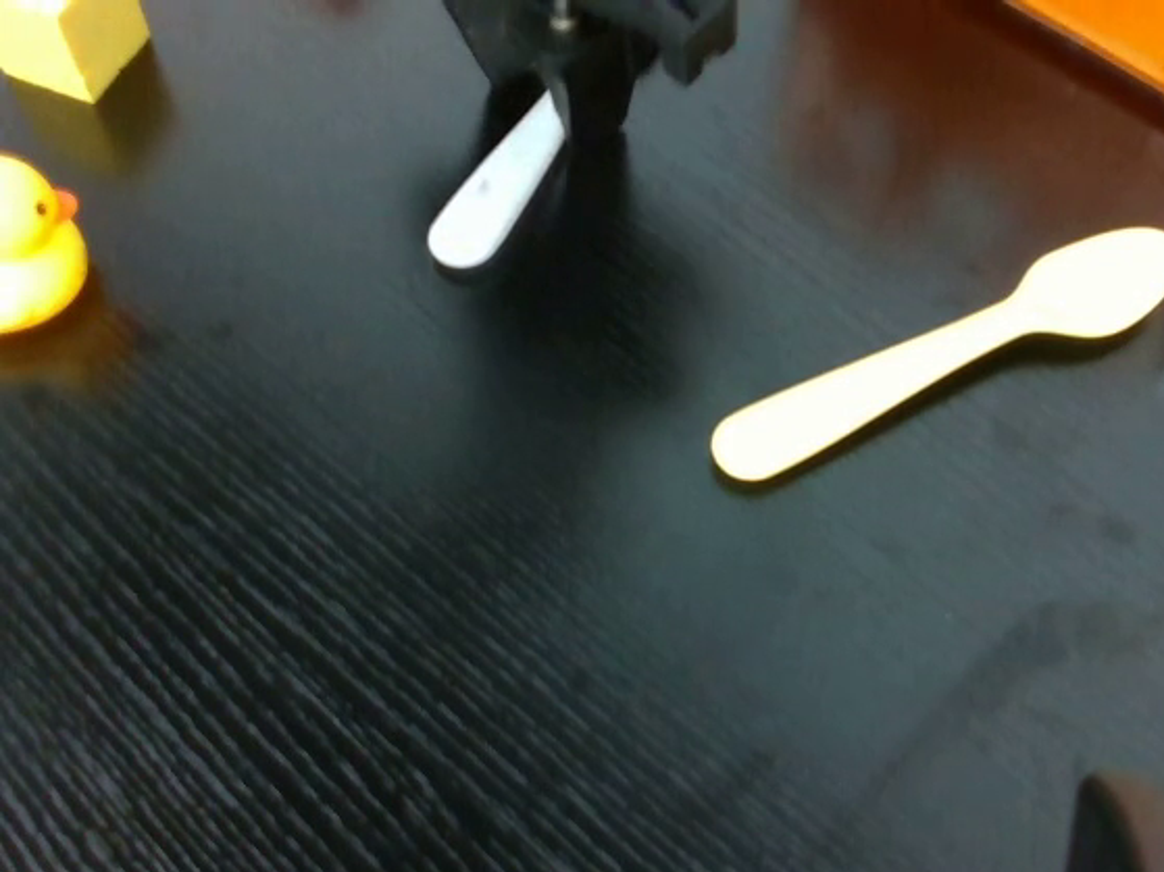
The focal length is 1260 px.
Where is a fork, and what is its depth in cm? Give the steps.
Position in the image: (496, 190)
Endpoints: (479, 165), (528, 204)
Apparent size = √((528 − 479)² + (204 − 165)²) = 63 px
True size ≈ 2.1 cm
Distance from the camera = focal length × true size / apparent size = 1260 × 2.1 / 63 = 42.0 cm
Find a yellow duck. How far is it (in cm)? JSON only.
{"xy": [34, 250], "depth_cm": 35.7}
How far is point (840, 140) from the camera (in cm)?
43.6
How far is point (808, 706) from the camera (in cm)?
33.9
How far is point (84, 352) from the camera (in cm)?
37.3
